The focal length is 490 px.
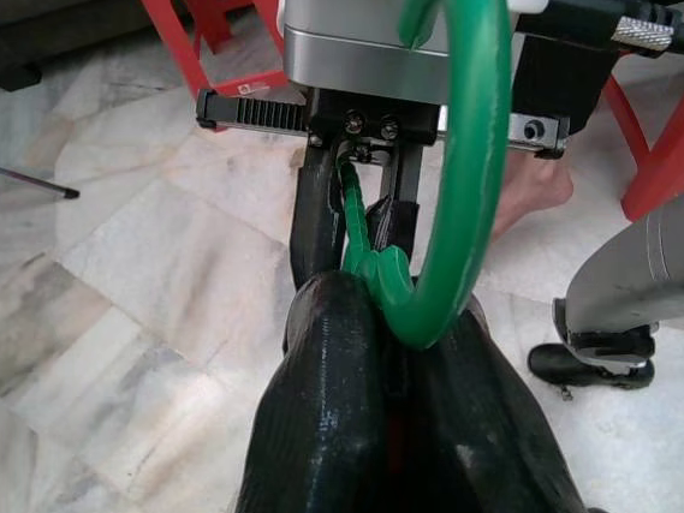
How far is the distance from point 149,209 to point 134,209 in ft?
0.147

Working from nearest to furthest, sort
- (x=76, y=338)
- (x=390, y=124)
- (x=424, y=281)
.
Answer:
(x=424, y=281), (x=390, y=124), (x=76, y=338)

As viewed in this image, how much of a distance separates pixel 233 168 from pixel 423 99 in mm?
1125

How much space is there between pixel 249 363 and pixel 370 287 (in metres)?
0.939

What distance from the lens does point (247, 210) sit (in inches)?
44.33

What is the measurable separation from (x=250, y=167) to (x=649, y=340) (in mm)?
924

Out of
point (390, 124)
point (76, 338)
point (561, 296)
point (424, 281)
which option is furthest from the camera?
point (76, 338)

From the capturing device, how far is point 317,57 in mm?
111

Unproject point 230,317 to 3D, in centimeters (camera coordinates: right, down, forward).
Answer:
(-23.5, 12.9, 102.3)

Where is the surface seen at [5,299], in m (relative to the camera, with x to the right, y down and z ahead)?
(-0.821, 0.106, 1.182)

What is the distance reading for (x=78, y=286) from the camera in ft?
3.765

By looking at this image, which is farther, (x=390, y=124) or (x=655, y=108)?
(x=655, y=108)

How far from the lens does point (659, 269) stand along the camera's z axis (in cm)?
36.0

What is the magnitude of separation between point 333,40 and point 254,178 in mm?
1083

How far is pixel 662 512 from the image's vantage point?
28.27 inches

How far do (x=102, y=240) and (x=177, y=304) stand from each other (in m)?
0.292

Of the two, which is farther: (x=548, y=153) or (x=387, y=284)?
(x=548, y=153)

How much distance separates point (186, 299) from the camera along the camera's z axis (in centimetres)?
106.4

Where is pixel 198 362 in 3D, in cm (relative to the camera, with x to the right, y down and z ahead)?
(-29.5, 21.8, 100.0)

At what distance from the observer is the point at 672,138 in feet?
2.490

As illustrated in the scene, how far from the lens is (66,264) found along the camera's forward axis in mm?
1180

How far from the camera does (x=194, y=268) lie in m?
1.093

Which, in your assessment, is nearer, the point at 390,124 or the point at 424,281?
the point at 424,281
